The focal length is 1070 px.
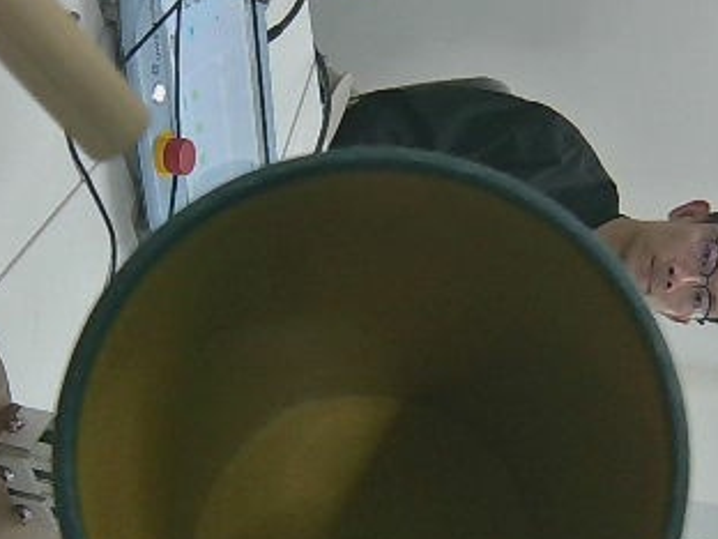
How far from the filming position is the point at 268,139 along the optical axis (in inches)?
40.65

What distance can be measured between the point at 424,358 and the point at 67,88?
6.7 cm

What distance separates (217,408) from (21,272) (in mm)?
619

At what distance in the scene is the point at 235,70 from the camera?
3.108 ft

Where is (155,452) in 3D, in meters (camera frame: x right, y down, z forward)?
(-0.027, 0.024, 0.139)

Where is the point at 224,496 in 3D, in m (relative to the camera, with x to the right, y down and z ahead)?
(-0.021, 0.036, 0.166)

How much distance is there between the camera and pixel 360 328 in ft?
0.515

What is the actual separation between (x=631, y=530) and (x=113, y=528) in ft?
0.197

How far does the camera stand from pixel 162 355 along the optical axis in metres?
0.133

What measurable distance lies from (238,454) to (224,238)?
5.3cm

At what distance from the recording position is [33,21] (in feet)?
0.390

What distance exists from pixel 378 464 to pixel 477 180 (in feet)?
0.215

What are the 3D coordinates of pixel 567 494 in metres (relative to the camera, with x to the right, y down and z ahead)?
(0.029, 0.031, 0.147)

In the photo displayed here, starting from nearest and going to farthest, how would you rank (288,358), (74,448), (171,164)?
(74,448) < (288,358) < (171,164)

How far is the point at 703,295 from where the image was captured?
65.94 inches

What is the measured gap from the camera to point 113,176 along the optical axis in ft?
2.748

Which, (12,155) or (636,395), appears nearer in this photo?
(636,395)

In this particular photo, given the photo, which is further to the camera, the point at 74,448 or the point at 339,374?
the point at 339,374

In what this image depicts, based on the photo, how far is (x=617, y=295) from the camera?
0.394 feet

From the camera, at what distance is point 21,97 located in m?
0.714

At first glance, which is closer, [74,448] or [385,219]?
[74,448]

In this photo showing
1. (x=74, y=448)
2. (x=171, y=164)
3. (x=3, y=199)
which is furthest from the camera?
(x=171, y=164)

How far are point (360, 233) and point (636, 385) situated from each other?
1.55 inches
